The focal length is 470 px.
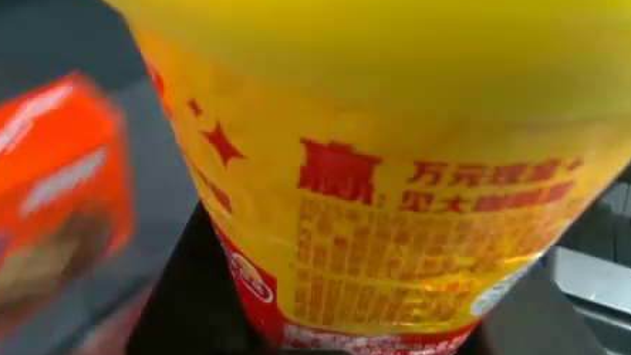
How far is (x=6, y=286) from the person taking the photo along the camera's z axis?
213 millimetres

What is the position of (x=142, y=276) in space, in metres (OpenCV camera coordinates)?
(-0.098, 0.056, 0.265)

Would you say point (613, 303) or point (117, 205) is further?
point (613, 303)

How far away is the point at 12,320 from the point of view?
0.756 ft

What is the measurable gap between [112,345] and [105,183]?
9.9cm

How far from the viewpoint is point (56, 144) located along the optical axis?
0.186m

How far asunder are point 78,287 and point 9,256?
55mm

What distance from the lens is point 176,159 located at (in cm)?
32.3

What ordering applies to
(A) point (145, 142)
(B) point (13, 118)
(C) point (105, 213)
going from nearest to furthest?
1. (B) point (13, 118)
2. (C) point (105, 213)
3. (A) point (145, 142)

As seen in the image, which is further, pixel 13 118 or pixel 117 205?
pixel 117 205

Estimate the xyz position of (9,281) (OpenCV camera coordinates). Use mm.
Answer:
(-141, 48, 213)

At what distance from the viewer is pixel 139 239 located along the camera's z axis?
0.278 m

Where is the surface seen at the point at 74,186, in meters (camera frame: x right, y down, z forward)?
(-0.108, 0.004, 0.206)

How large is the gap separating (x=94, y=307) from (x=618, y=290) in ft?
1.260

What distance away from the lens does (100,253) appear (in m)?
0.258

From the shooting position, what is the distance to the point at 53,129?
0.616 feet

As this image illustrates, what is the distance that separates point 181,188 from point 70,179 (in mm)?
109

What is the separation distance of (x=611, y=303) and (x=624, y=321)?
0.016 meters

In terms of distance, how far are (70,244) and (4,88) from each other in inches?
6.72

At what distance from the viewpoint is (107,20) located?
0.407m

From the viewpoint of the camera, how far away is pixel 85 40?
0.383m

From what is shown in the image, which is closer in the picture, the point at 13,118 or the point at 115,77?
the point at 13,118

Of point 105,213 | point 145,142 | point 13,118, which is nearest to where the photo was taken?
point 13,118
